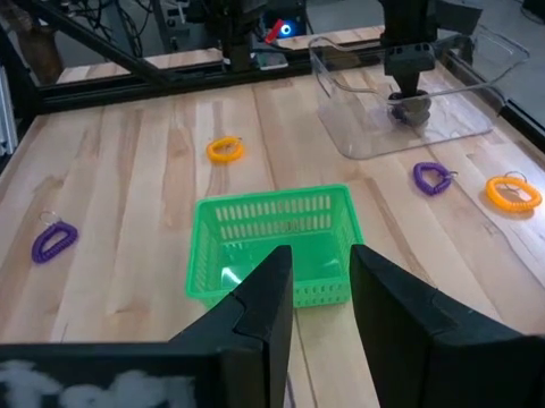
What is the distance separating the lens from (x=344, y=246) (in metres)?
0.360

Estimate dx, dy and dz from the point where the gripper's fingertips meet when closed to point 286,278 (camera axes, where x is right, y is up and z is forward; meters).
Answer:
(-0.014, 0.001, -0.026)

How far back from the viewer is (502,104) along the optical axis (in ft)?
1.578

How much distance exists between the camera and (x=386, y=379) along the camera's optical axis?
7.9 cm

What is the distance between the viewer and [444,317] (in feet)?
0.209

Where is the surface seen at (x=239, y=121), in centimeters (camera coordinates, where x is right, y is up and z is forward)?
(-5.1, 12.8, 57.9)

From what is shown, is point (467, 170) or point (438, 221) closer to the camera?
point (438, 221)

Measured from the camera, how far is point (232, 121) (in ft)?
1.907

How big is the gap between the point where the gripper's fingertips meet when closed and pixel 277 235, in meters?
0.292

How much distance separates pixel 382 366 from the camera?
8.1 centimetres

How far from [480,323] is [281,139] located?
486mm

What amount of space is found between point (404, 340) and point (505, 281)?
33.4 cm

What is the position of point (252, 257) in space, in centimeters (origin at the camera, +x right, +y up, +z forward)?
(-2.0, -5.6, 38.7)

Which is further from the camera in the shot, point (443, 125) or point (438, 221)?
point (443, 125)

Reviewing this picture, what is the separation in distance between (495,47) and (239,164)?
1.324 feet

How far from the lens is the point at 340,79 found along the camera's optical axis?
2.122 feet

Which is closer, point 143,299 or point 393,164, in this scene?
point 143,299

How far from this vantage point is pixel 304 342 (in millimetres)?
317

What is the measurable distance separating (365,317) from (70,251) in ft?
1.345

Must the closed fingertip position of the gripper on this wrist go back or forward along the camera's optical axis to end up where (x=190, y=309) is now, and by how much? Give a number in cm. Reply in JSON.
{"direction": "forward", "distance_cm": 24.3}

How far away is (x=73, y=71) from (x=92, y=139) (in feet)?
0.903

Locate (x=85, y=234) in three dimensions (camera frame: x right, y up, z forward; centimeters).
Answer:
(-21.4, -3.4, 43.6)

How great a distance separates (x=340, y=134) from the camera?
49.3 centimetres

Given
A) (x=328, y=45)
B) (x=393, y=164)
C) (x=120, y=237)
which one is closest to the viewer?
(x=120, y=237)

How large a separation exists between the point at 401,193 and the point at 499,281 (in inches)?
5.64

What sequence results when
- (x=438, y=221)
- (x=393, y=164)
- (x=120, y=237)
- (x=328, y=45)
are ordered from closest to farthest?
1. (x=438, y=221)
2. (x=120, y=237)
3. (x=393, y=164)
4. (x=328, y=45)

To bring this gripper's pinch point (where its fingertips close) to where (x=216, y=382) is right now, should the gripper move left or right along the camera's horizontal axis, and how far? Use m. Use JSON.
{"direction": "left", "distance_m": 0.022}
